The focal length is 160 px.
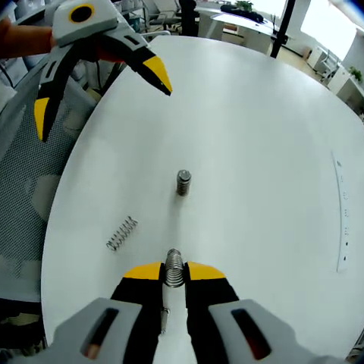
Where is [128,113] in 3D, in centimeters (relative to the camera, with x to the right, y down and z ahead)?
(-9.9, -12.8, 26.9)

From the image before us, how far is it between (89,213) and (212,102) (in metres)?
0.30

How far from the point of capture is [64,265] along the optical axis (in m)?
0.17

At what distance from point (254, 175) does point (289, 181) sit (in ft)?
0.24

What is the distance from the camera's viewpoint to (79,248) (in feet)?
0.60

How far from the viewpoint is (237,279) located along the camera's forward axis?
18.0 centimetres

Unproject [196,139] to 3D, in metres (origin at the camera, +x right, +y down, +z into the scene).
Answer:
(0.024, -0.069, 0.252)

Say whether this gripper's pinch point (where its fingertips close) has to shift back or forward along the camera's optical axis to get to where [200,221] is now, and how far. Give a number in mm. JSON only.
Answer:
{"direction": "forward", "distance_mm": 84}

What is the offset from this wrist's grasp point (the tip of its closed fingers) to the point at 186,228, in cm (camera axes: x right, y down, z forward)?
(0.8, -0.6, 8.0)

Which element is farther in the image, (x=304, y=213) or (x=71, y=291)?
(x=304, y=213)

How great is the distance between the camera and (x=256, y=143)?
25.5 cm

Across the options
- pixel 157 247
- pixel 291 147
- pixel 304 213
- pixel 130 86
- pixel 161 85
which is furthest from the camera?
pixel 130 86

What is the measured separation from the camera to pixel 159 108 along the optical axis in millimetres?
275

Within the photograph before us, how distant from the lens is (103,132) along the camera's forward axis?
0.831ft

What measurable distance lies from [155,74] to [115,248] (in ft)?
0.71

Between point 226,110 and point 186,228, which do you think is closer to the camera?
point 186,228

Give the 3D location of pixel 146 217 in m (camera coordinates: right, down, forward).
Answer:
(-0.048, 0.048, 0.206)

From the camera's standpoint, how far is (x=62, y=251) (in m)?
0.18

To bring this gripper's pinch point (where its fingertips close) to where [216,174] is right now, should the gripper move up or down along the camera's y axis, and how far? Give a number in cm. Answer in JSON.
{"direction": "up", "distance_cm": 7.7}

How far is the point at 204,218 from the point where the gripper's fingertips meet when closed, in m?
0.09

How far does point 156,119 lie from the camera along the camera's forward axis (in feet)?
0.87

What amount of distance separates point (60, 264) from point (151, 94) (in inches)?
14.02

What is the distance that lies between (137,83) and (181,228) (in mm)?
320

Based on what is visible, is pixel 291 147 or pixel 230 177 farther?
pixel 291 147

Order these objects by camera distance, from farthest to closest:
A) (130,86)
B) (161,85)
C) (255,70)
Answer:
(255,70) → (130,86) → (161,85)

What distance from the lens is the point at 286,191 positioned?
0.23 meters

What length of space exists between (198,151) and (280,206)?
158 millimetres
